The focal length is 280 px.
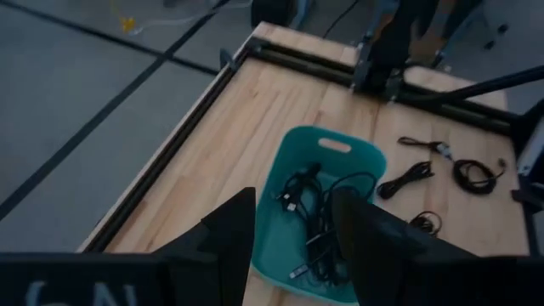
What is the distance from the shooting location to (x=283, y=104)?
712 millimetres

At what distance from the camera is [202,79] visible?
2076 mm

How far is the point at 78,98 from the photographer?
188.4 cm

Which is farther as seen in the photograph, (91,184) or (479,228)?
(91,184)

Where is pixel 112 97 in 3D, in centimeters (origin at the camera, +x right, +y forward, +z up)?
(-112.7, 191.0, 40.9)

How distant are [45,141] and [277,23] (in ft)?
6.340

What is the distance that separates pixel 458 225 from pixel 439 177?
114mm

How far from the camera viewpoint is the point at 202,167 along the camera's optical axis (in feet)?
1.923

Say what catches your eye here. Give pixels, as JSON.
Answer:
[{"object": "bin", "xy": [335, 146]}]

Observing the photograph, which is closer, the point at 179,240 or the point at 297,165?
the point at 179,240

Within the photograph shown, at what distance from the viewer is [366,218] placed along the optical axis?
0.256 feet

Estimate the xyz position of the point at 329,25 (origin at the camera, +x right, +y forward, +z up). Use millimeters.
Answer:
(523, 2581, 1232)

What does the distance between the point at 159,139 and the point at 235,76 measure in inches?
45.52

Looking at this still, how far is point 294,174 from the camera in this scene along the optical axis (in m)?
0.578

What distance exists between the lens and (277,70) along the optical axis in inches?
30.89

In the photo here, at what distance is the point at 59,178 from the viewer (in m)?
1.540

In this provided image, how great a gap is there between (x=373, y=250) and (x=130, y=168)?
175.2 centimetres

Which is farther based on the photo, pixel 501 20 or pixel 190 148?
pixel 501 20
